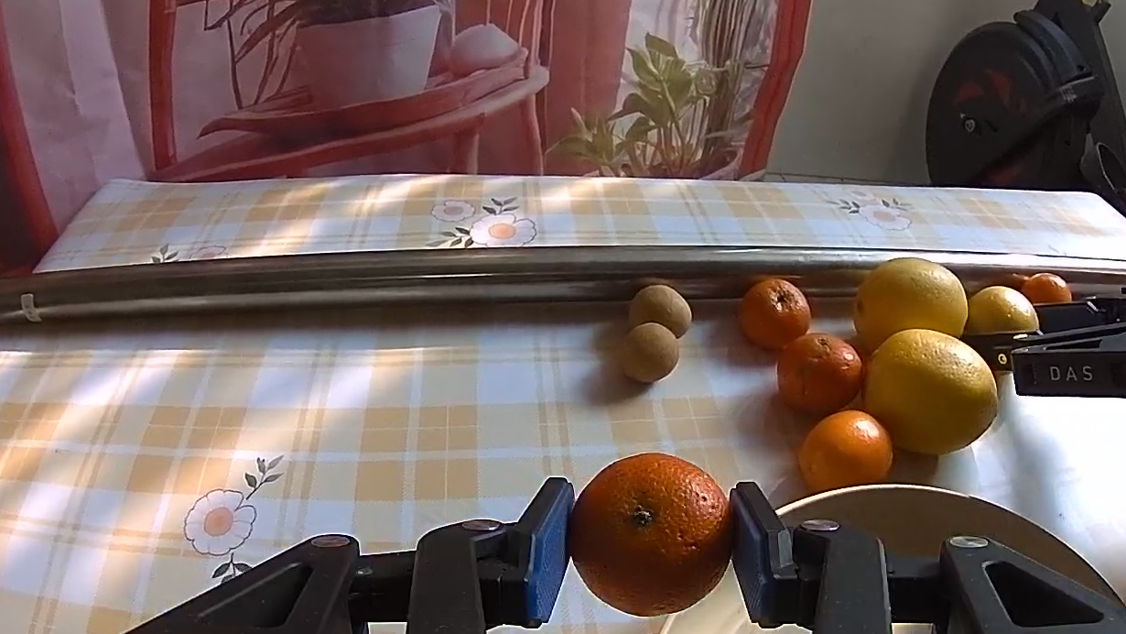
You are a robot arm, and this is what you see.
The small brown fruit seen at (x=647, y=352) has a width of 2.5 cm.
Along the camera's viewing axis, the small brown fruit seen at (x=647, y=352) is 29.5 cm out.
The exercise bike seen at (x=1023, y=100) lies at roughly 108.2 cm from the camera.
